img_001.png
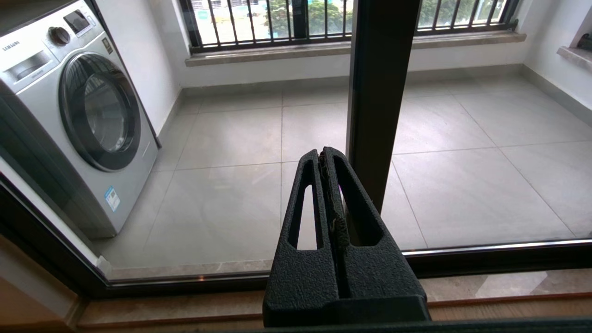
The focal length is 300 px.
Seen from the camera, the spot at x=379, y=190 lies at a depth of 80 cm.
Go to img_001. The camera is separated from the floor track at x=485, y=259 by 115 cm.
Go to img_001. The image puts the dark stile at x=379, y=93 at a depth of 60 cm.
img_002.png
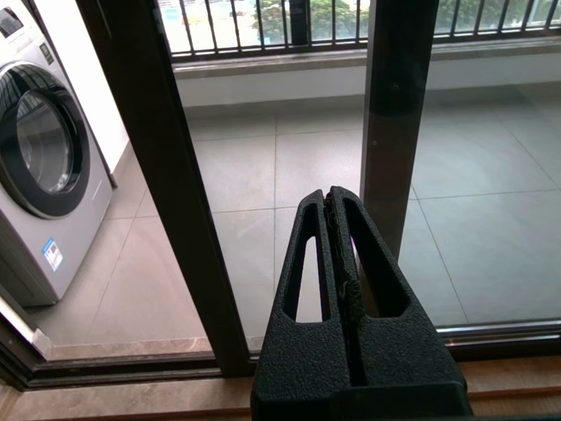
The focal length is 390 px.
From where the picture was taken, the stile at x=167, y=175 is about 69 cm away.
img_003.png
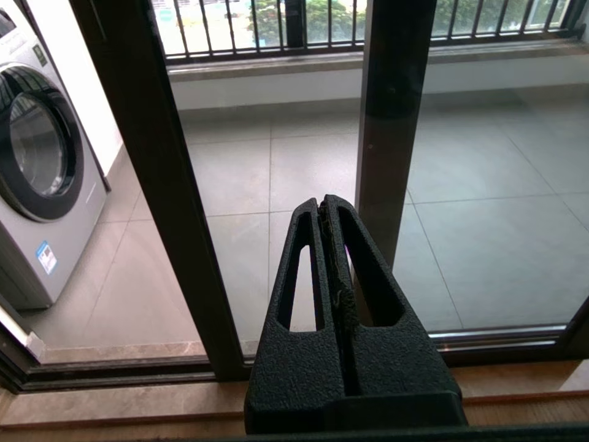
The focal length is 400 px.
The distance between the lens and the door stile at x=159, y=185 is 69 cm.
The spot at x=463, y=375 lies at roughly 111 cm from the camera.
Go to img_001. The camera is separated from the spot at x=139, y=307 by 115 cm.
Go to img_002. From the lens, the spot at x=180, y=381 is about 118 cm away.
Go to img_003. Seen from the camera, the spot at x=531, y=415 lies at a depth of 103 cm.
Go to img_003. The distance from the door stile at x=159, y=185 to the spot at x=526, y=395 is 108 cm.
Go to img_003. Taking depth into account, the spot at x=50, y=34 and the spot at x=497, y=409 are 194 cm apart.
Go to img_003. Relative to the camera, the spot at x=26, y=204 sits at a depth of 124 cm.
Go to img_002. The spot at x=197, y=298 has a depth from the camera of 93 cm.
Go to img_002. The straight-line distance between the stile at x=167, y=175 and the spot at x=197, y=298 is 36 cm.
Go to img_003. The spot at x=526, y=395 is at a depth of 106 cm.
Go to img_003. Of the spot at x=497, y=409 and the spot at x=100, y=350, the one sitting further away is the spot at x=100, y=350.
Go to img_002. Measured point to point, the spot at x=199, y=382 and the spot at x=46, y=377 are 50 cm apart.
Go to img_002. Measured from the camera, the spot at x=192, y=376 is 118 cm away.
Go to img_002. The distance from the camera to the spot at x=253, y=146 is 215 cm.
